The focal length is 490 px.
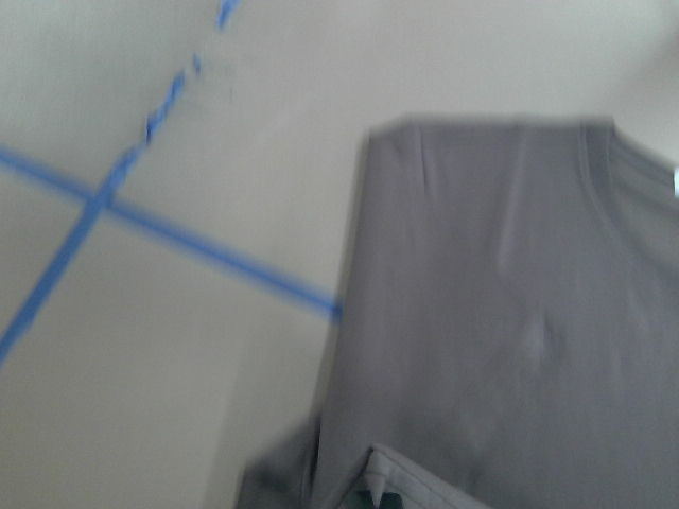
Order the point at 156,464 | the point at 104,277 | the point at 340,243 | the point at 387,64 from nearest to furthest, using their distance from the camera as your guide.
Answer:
the point at 156,464, the point at 104,277, the point at 340,243, the point at 387,64

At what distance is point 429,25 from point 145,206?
0.835ft

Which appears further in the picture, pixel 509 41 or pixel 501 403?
pixel 509 41

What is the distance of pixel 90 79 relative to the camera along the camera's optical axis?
318 millimetres

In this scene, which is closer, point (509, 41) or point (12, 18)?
point (12, 18)

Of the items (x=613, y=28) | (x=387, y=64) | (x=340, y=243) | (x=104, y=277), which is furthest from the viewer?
(x=613, y=28)

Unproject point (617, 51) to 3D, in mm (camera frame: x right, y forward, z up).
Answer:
(233, 412, 173)

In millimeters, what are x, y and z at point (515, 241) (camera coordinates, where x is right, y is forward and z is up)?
(118, 332, 11)

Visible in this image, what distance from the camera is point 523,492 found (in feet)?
0.909

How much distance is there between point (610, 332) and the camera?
0.321 m

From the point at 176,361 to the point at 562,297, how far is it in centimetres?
24.4

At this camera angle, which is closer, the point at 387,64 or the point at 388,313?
the point at 388,313

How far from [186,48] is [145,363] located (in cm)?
21.3

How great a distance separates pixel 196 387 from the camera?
0.266m

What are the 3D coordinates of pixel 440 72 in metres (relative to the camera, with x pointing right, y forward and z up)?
(0.076, 0.370, 0.139)

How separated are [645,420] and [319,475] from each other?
0.673ft

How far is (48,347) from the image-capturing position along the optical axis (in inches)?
10.25

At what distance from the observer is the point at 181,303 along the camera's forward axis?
0.280m

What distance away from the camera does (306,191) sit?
31.8 cm

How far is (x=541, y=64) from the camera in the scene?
0.392 metres

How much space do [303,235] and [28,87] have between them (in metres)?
0.197

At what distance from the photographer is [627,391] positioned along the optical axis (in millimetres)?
309

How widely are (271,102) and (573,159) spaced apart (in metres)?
0.224
